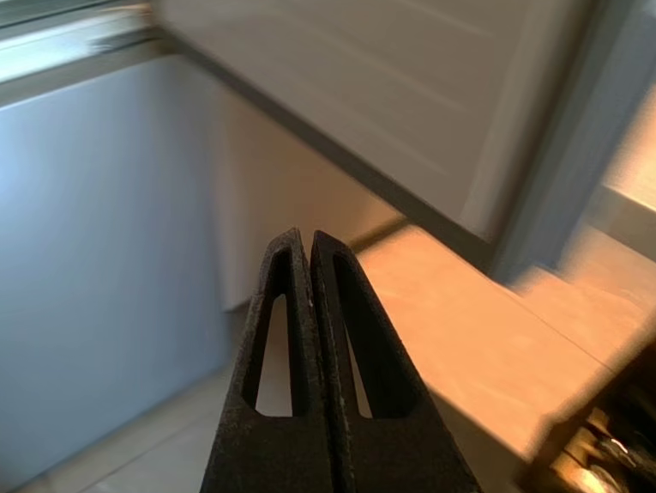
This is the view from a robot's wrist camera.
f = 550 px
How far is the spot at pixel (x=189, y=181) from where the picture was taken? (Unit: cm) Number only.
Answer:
89.1
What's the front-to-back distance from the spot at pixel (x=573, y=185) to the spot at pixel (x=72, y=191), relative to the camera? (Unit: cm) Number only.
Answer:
35.0
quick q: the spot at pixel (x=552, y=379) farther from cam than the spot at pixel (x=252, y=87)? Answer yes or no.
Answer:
yes
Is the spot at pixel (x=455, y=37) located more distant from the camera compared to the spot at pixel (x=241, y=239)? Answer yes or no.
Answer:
no
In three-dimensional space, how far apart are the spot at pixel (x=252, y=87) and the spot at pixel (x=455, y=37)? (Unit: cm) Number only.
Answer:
28.4
